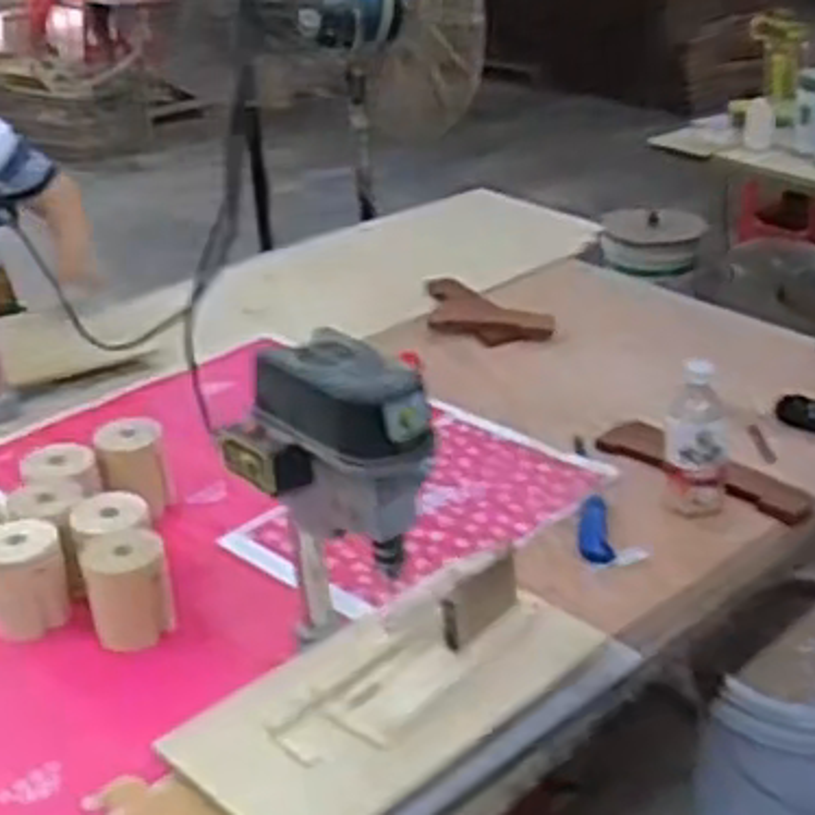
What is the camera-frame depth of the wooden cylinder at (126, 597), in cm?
126.6
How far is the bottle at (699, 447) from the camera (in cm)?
141.5
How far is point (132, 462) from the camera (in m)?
1.411
